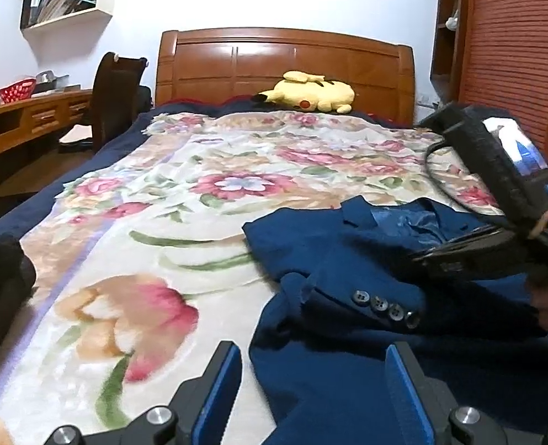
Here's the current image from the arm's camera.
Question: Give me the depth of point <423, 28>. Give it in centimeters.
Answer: It's about 174.8 cm away.

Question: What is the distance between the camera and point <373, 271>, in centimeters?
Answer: Around 25.7 cm.

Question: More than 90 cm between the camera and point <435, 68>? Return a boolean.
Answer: true

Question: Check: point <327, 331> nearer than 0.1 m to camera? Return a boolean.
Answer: false

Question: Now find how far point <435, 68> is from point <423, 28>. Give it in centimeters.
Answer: Just about 27.9 cm.

